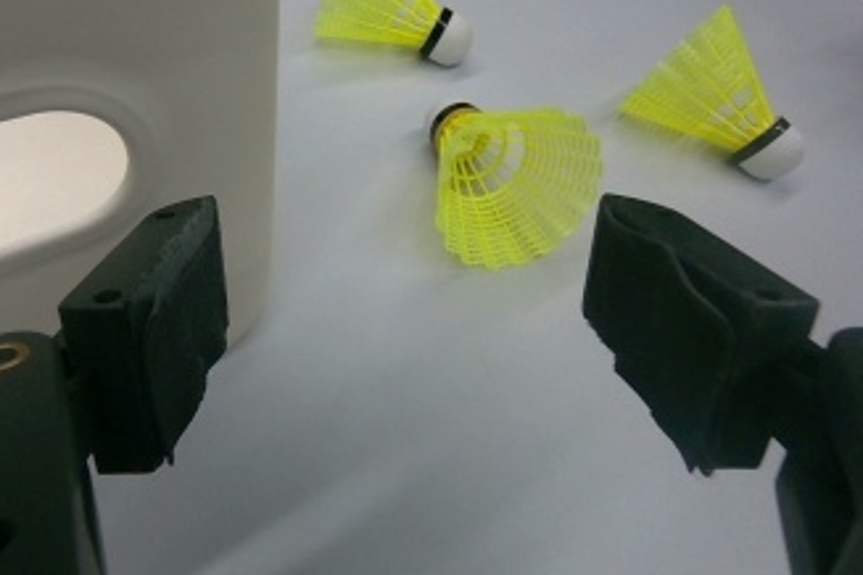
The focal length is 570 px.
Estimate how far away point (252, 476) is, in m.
0.162
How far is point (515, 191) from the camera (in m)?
0.235
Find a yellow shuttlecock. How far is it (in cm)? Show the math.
Location: (698, 96)
Opposite edges: (671, 55), (781, 173)
Size in pixels = √((781 − 671)² + (173 − 55)²) = 161 px
Physical size ≈ 7.6 cm
Depth = focal length × physical size / size in pixels = 570 × 7.6 / 161 = 26.9 cm
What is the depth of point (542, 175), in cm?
22.8
